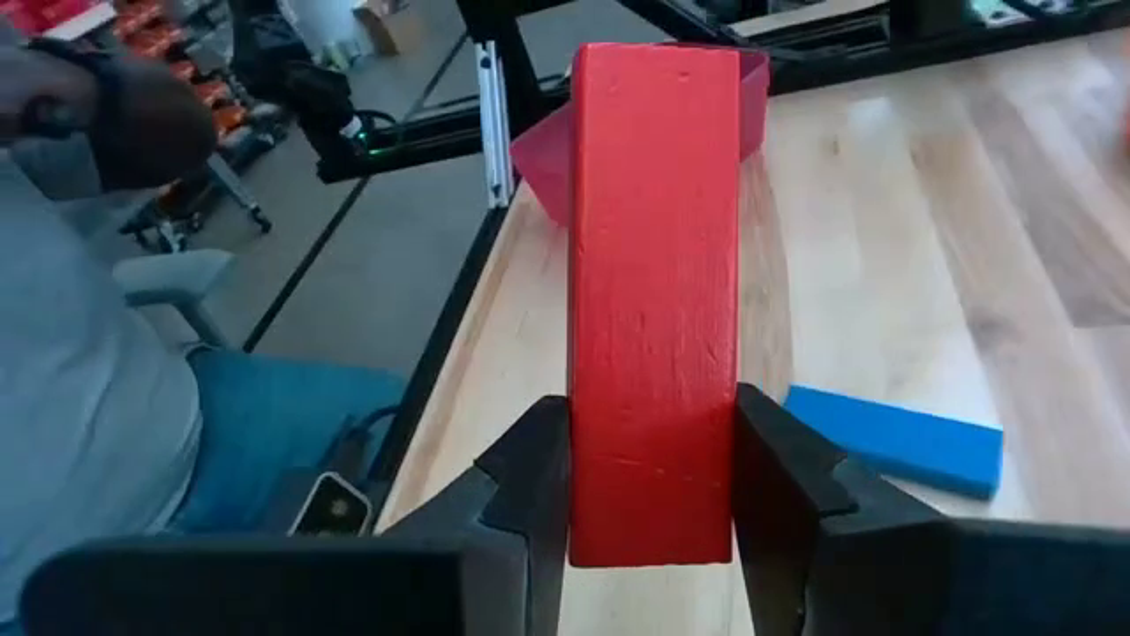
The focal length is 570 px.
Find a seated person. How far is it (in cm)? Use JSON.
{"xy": [106, 354], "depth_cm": 60.6}
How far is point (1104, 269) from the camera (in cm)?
29.5
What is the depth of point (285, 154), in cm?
309.7
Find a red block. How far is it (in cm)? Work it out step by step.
Position in the image: (652, 265)
Endpoints: (648, 563), (657, 46)
Apparent span = sqrt((657 - 648)**2 + (563 - 46)**2) = 517 px
Actual span ~ 8.5 cm
Distance from the camera = focal length * actual span / apparent span = 570 * 8.5 / 517 = 9.4 cm
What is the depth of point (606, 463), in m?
0.093
